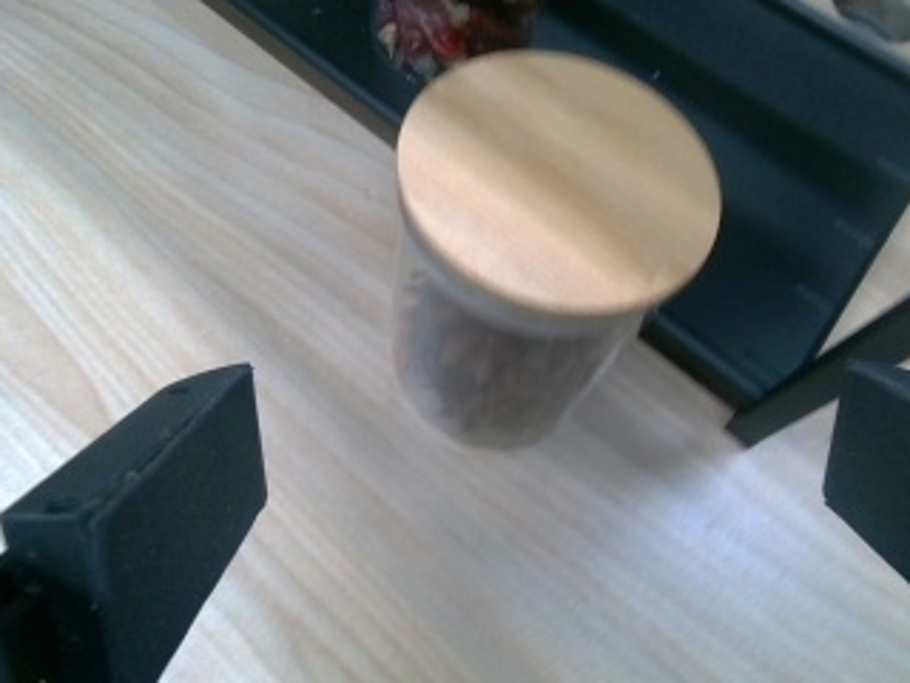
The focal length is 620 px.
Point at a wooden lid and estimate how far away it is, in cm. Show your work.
Location: (558, 189)
Edges: (402, 183), (718, 183)
Apparent span = 718 - 402 = 316 px
True span: about 6.6 cm
Distance = focal length * true span / apparent span = 620 * 6.6 / 316 = 12.9 cm
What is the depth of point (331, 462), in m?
0.18
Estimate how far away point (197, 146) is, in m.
0.22
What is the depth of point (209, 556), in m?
0.08
